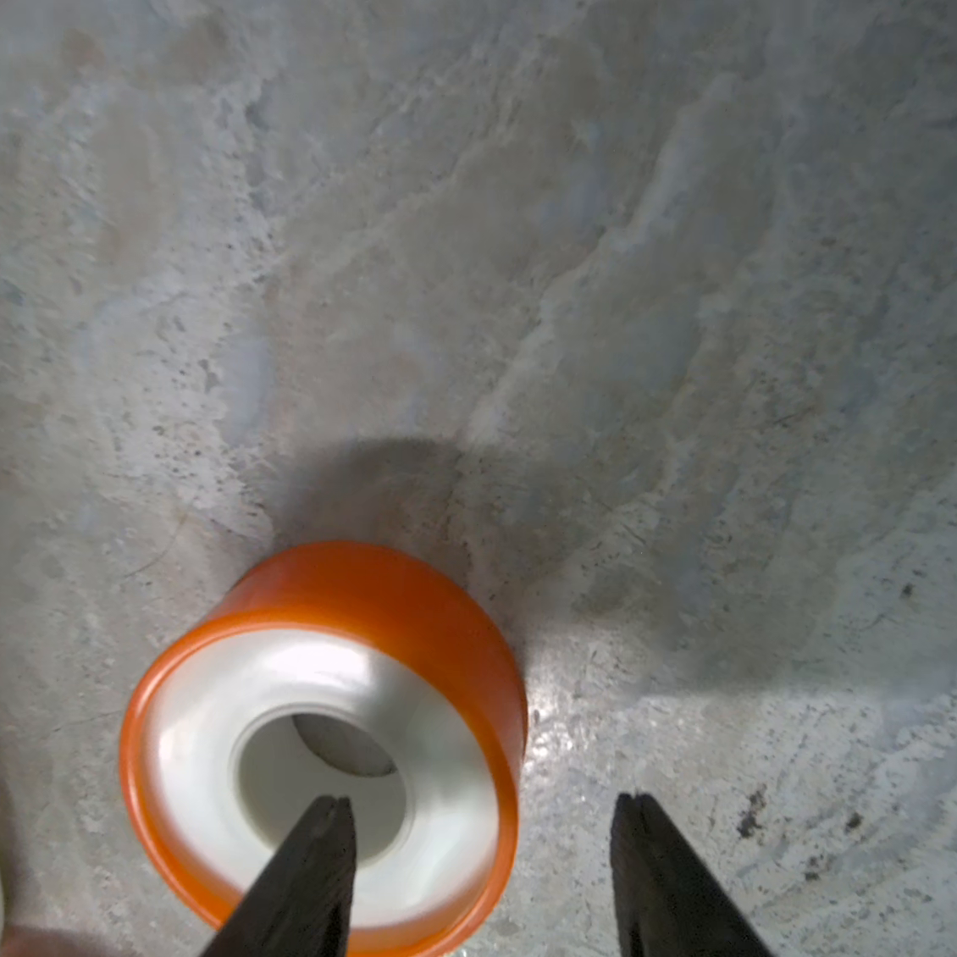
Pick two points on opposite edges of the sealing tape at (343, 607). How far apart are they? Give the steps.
Real size: about 6.6 cm
Opposite edges: (143, 676), (518, 820)
Size in the image = sqrt((518 - 143)^2 + (820 - 676)^2) = 402 px
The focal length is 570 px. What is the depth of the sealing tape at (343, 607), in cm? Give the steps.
Depth = focal length * real size / size in the image = 570 * 6.6 / 402 = 9.4 cm
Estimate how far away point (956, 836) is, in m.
0.116
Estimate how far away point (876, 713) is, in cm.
11.0
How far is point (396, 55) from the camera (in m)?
0.089
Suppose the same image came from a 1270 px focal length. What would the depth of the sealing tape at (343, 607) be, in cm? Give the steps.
Depth = focal length * real size / size in the image = 1270 * 6.6 / 402 = 20.9 cm
